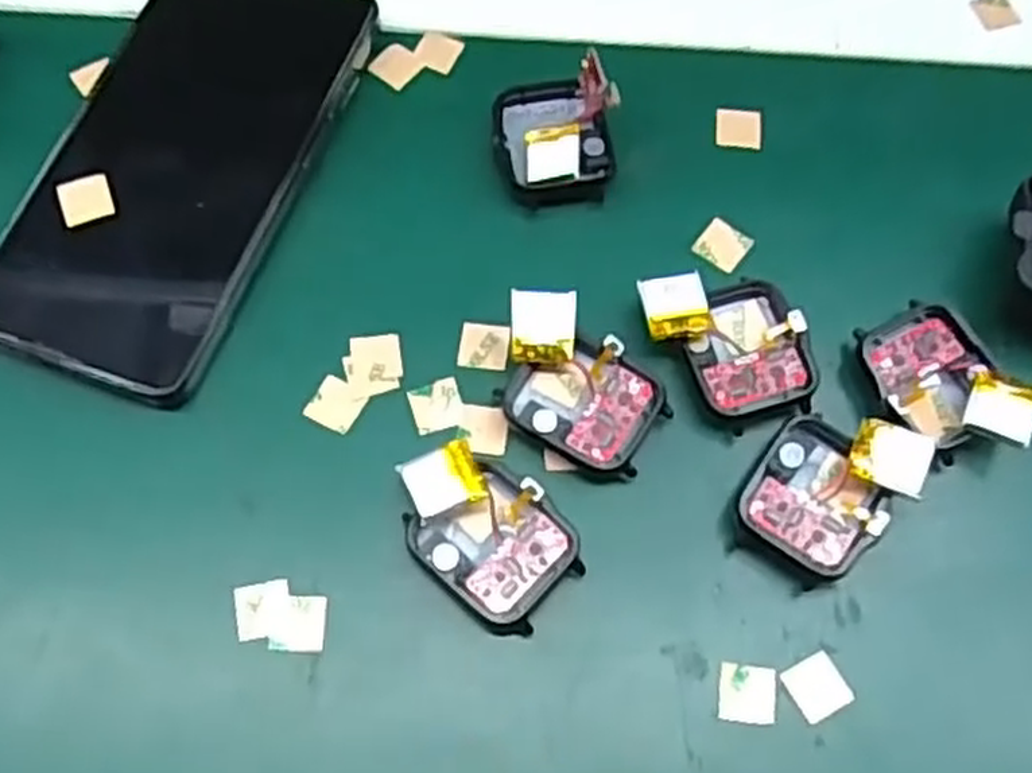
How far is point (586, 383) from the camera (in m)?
0.299
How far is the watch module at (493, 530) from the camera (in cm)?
29.3
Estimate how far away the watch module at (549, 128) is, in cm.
34.7
